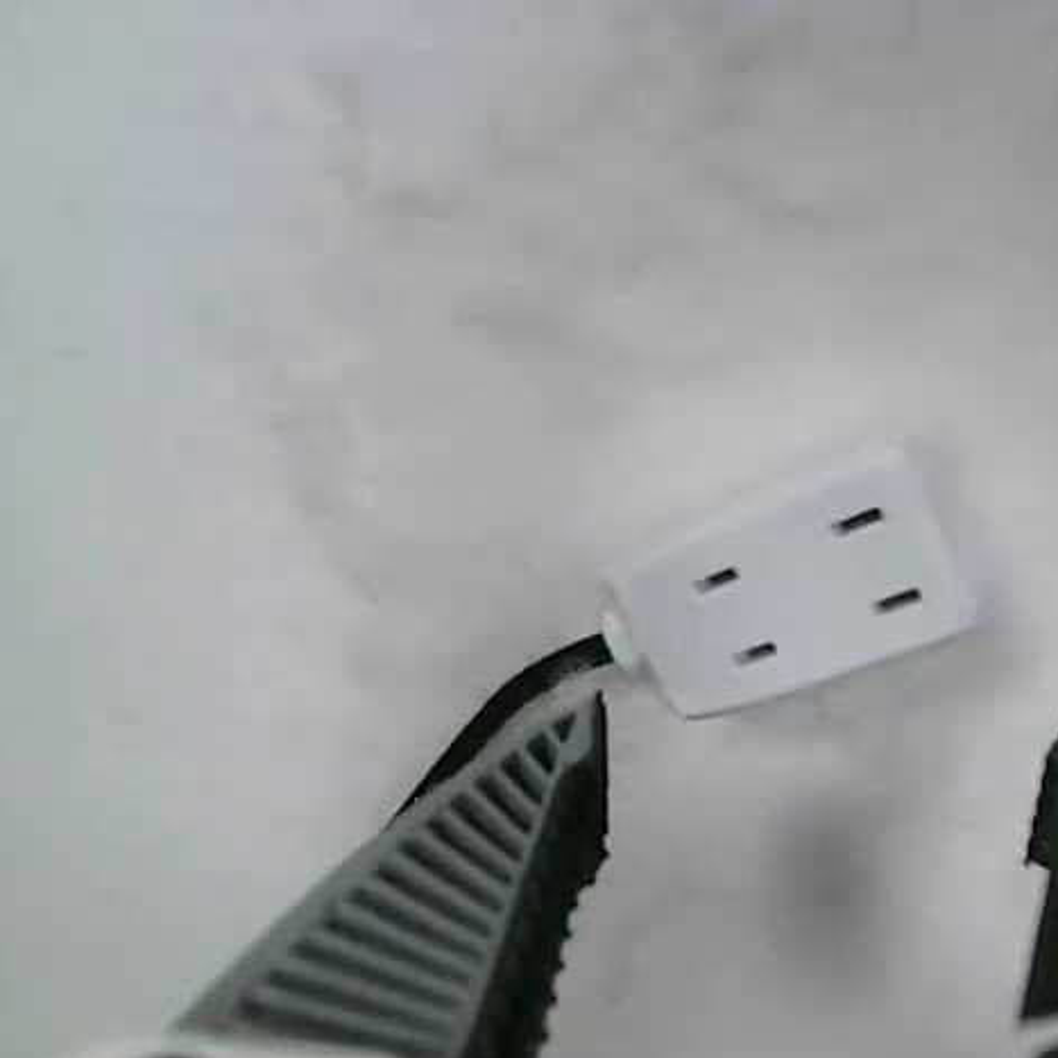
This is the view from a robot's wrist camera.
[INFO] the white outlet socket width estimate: 2.7 centimeters
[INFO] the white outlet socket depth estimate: 13.9 centimeters
